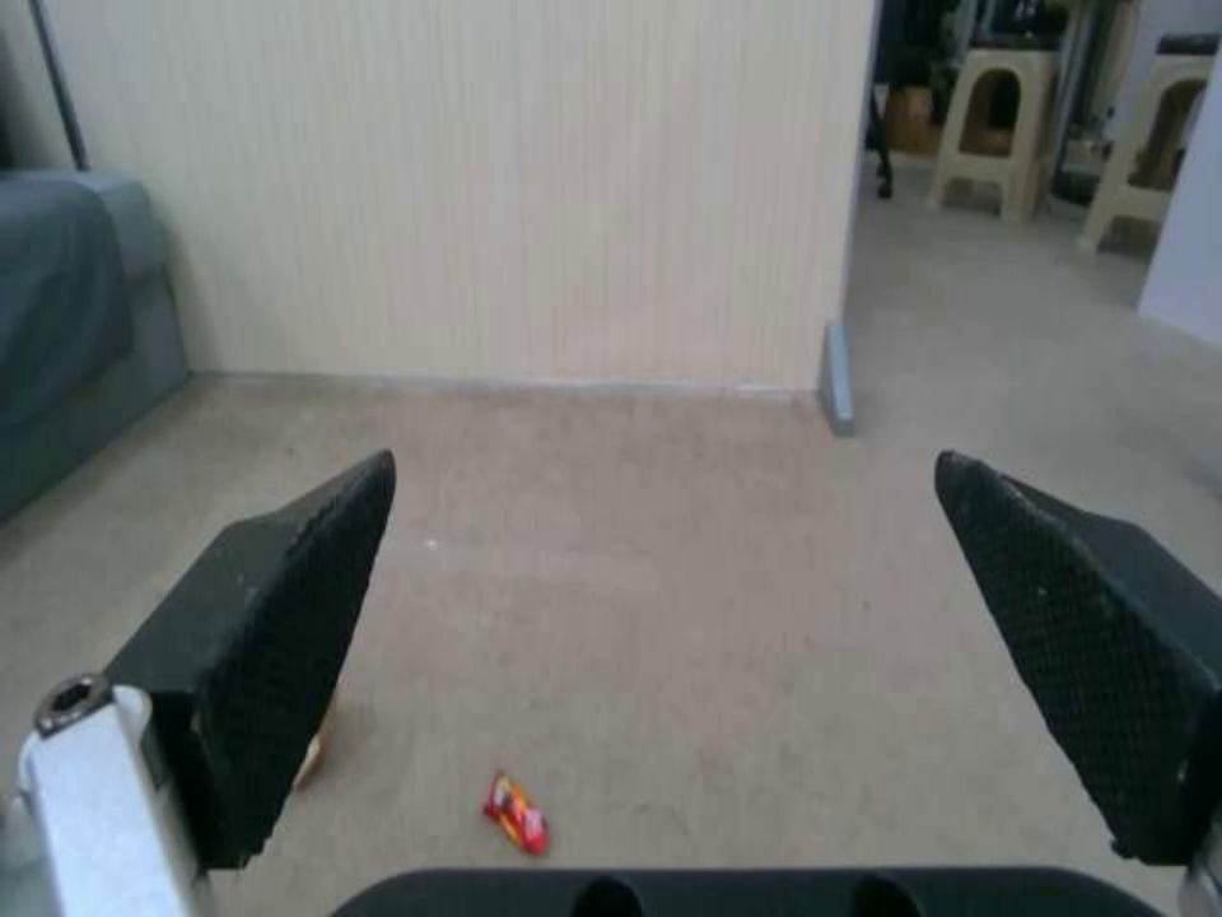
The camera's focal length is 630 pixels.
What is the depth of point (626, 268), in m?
1.110
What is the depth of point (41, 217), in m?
0.859
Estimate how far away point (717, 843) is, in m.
0.514
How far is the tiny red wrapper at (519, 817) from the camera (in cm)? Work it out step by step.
Real size: about 6.7 cm
Edges: (490, 787), (548, 847)
Size in the image = sqrt((548 - 490)^2 + (847 - 787)^2) = 83 px
Distance = focal length * real size / size in the image = 630 * 6.7 / 83 = 50.9 cm
